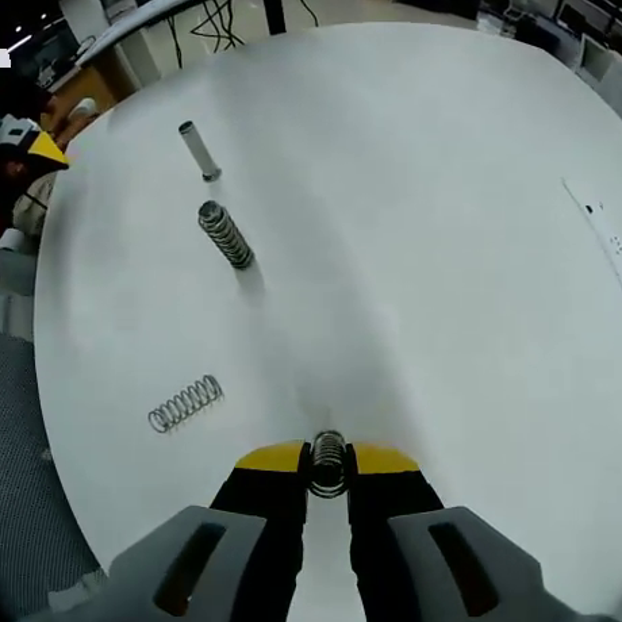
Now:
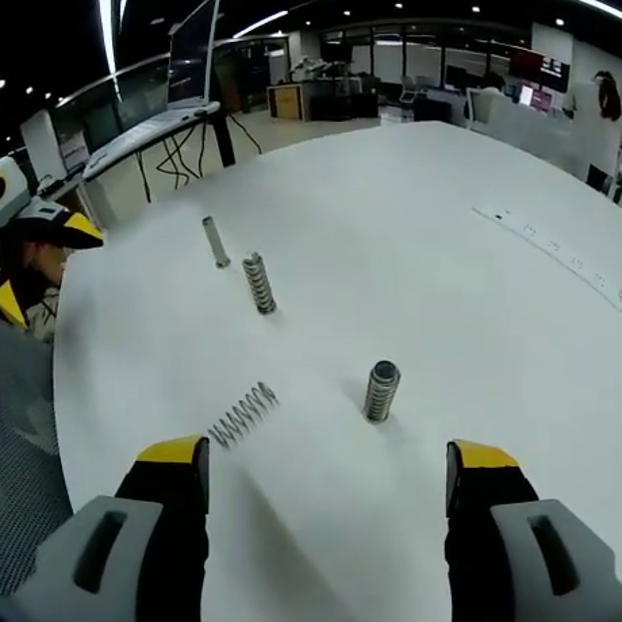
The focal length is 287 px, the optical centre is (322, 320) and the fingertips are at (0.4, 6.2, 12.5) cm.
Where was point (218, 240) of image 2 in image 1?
[203, 149]
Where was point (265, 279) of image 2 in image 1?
[236, 236]
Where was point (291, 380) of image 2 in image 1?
[242, 372]
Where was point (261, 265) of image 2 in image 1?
[227, 221]
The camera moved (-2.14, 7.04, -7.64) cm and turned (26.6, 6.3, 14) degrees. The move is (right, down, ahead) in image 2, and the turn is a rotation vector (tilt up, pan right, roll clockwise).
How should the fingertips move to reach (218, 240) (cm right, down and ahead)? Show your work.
In image 1: (203, 149)
Lens distortion: too large to triangulate
Depth by eye ≈ 26.8 cm
Right of the camera ≈ -10.5 cm
Down from the camera ≈ -8.1 cm
Offset = (right, down, depth) − fingertips = (-10.5, -8.1, 26.8) − (0.4, 6.2, 12.5) = (-10.9, -14.3, 14.3) cm
Would the fingertips close on that exact spot? no
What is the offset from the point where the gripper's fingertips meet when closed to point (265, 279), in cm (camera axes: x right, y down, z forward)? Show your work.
In image 1: (236, 236)
Lens distortion: small
Corrected for the turn = (236, 236) rotated by (-26.6, -6.3, -14) degrees = (199, 399)
Shift in y = 399 − 279 = 120 px
Pixels from centre = 399 − 320 = 79 px
Depth = (focal length × move down − pixels from centre × move ahead) ÷ shift = (287 × 7.04 − 79 × (-7.64)) ÷ 120 = (2020.48 − (-603.56)) ÷ 120 = 2624.04 ÷ 120 = 21.9 cm
Right of the camera = (x − centre x) × depth ÷ focal length = (265 − 322) × 21.9 ÷ 287 = -4.3 cm
Down from the camera = (y − centre y) × depth ÷ focal length = (279 − 320) × 21.9 ÷ 287 = -3.1 cm
Offset = (right, down, depth) − fingertips = (-4.3, -3.1, 21.9) − (0.4, 6.2, 12.5) = (-4.7, -9.3, 9.4) cm
Would the fingertips close on that exact spot? no
